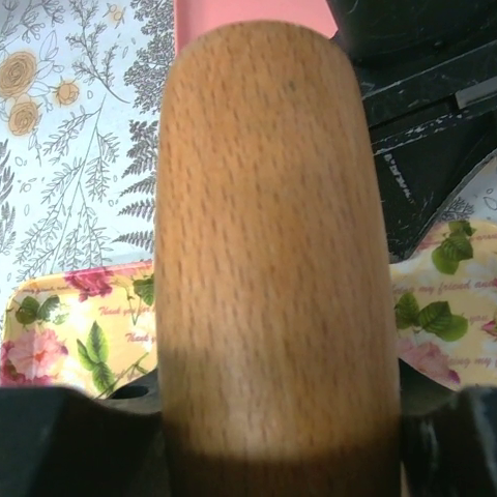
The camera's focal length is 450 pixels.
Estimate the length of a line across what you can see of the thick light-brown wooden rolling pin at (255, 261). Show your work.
Actual size ≈ 3.3 cm
Edge pixels: (156, 266), (387, 255)
Size in pixels = sqrt((387 - 156)^2 + (266 - 255)^2) = 231 px
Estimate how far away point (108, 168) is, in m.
0.30
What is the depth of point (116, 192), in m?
0.29
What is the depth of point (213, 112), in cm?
6.3
